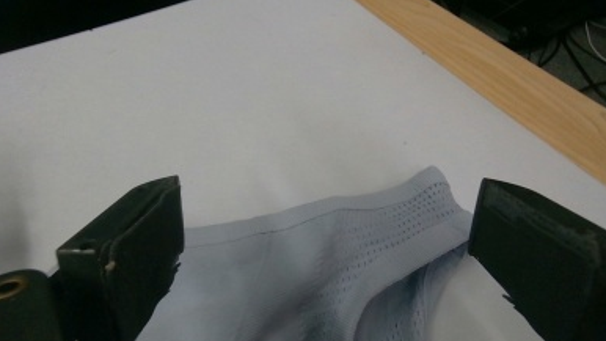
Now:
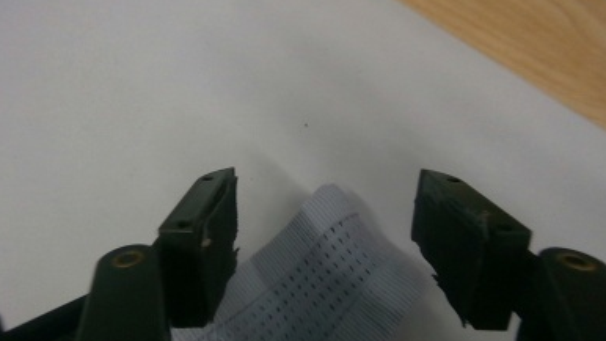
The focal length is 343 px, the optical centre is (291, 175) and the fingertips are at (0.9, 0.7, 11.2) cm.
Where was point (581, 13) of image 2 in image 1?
out of view
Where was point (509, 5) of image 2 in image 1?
[553, 112]
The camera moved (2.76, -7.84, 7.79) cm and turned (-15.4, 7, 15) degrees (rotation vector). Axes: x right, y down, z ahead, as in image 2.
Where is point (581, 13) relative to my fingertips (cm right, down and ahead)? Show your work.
Match in image 1: out of view, so can't triangulate
Depth by eye ~ 18.9 cm
Right of the camera ~ 16.2 cm
Down from the camera ~ -9.0 cm
From the fingertips = (right, down, depth) - fingertips = (16.2, -9.0, 18.9) - (0.9, 0.7, 11.2) = (15.3, -9.7, 7.7) cm
Between the fingers? no
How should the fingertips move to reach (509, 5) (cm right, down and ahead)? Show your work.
Match in image 1: (553, 112)
Lens distortion: small
Corrected for the turn = (553, 112) rotated by (15.4, -7, -15) degrees = (480, -46)
Shift in y = -46 - 5 = -51 px
Pixels from centre = -46 - 175 = -221 px
Depth = (focal length * move down - pixels from centre * move ahead) / shift = (343 * (-7.84) - (-221) * 7.79) / (-51) = (-2689.12 - (-1721.59)) / (-51) = -967.53 / (-51) = 19.0 cm
Right of the camera = (x - centre x) * depth / focal length = (509 - 291) * 19.0 / 343 = 12.1 cm
Down from the camera = (y - centre y) * depth / focal length = (5 - 175) * 19.0 / 343 = -9.4 cm
From the fingertips = (right, down, depth) - fingertips = (12.1, -9.4, 19.0) - (0.9, 0.7, 11.2) = (11.2, -10.1, 7.8) cm
Between the fingers? no
